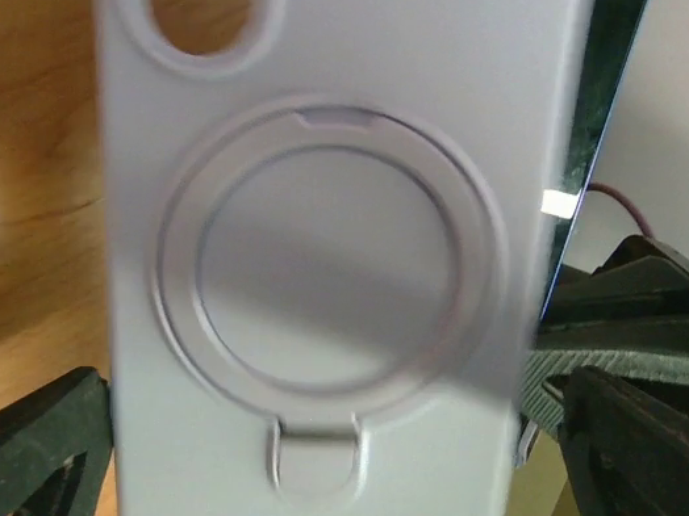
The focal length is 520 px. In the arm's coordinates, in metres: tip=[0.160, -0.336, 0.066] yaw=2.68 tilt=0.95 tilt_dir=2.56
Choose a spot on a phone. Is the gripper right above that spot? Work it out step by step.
Phone: at (609, 40)
Spot straight below the gripper: (335, 398)
Error right in the image: about 0.064 m
Error up in the image: about 0.056 m
Image right, in the arm's axes = (cos(yaw), sin(yaw)) = (cos(2.68), sin(2.68)) = (-0.895, 0.445)
Image up, in the arm's axes = (-sin(yaw), cos(yaw)) = (-0.445, -0.895)
Move = error right * image right + error up * image up = 0.064 * (-0.895, 0.445) + 0.056 * (-0.445, -0.895) = (-0.082, -0.022) m
Target = tip + move = (0.160, -0.336) + (-0.082, -0.022) = (0.078, -0.358) m
Distance to move = sqrt((-0.082)^2 + (-0.022)^2) = 0.085 m
Lined up (within 0.02 m)? 0.085 >= 0.02, so no
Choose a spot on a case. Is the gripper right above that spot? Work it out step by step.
Case: at (320, 235)
Spot straight below the gripper: (335, 398)
Error right in the image: about 0.001 m
Error up in the image: about 0.034 m
Image right, in the arm's axes = (cos(yaw), sin(yaw)) = (cos(2.68), sin(2.68)) = (-0.895, 0.445)
Image up, in the arm's axes = (-sin(yaw), cos(yaw)) = (-0.445, -0.895)
Move = error right * image right + error up * image up = 0.001 * (-0.895, 0.445) + 0.034 * (-0.445, -0.895) = (-0.016, -0.030) m
Target = tip + move = (0.160, -0.336) + (-0.016, -0.030) = (0.144, -0.366) m
Distance to move = sqrt((-0.016)^2 + (-0.030)^2) = 0.034 m
Lined up (within 0.02 m)? 0.034 >= 0.02, so no
